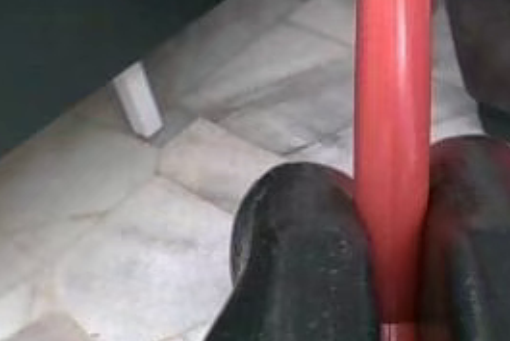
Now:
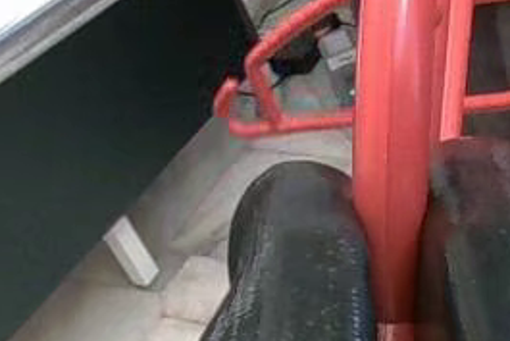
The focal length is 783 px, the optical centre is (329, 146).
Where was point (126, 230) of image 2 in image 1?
[137, 76]
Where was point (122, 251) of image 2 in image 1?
[128, 96]
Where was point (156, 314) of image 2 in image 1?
[150, 170]
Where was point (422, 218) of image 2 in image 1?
on the gripper
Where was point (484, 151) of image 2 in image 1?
on the gripper
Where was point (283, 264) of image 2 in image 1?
on the gripper
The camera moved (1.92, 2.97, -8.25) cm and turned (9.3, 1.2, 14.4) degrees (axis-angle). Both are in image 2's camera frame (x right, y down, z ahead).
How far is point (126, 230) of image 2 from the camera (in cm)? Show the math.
In image 1: (137, 76)
Lens distortion: small
Without the rotation = (137, 76) rotated by (-9.3, -1.2, -14.4) degrees = (123, 255)
Shift in y = 255 − 230 = 25 px
Pixels from centre = 255 − 146 = 109 px
Depth = (focal length × move down − pixels from centre × move ahead) ÷ shift = (783 × 2.97 − 109 × (-8.25)) ÷ 25 = (2325.51 − (-899.25)) ÷ 25 = 3224.76 ÷ 25 = 129.0 cm
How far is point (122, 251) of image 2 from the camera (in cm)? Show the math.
In image 1: (128, 96)
Lens distortion: small
Without the rotation = (128, 96) rotated by (-9.3, -1.2, -14.4) degrees = (119, 277)
Shift in y = 277 − 251 = 26 px
Pixels from centre = 277 − 146 = 131 px
Depth = (focal length × move down − pixels from centre × move ahead) ÷ shift = (783 × 2.97 − 131 × (-8.25)) ÷ 26 = (2325.51 − (-1080.75)) ÷ 26 = 3406.26 ÷ 26 = 131.0 cm
